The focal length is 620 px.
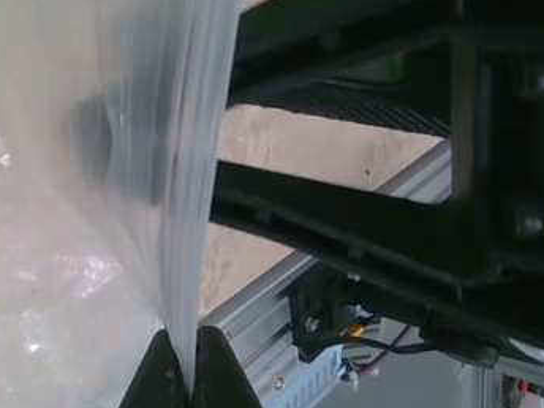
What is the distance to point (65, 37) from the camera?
276 millimetres

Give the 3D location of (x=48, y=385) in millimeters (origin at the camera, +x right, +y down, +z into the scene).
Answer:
(-112, 91, 305)

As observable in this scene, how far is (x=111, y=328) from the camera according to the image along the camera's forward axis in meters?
0.334

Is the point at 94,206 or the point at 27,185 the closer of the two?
the point at 27,185

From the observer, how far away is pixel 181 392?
0.258ft

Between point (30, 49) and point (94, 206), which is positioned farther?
point (94, 206)

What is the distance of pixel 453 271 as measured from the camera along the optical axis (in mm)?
104

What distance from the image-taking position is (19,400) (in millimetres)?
292

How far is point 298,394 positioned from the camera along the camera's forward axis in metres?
0.513

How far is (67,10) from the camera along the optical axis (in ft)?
0.899

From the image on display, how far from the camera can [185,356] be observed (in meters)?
0.085

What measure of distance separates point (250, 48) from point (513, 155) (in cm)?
4.6

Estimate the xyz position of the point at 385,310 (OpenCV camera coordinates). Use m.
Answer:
(0.088, 0.084, 0.523)

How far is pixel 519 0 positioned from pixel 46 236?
0.814 ft

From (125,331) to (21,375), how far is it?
0.068m

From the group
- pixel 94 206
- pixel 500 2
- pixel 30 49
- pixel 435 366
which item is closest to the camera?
pixel 500 2

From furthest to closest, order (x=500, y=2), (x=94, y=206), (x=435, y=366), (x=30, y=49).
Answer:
1. (x=435, y=366)
2. (x=94, y=206)
3. (x=30, y=49)
4. (x=500, y=2)

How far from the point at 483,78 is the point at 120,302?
27.5 cm

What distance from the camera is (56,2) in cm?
26.8

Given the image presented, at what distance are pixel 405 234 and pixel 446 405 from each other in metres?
0.780

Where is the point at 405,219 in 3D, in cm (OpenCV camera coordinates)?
(2.2, 0.2, 11.0)
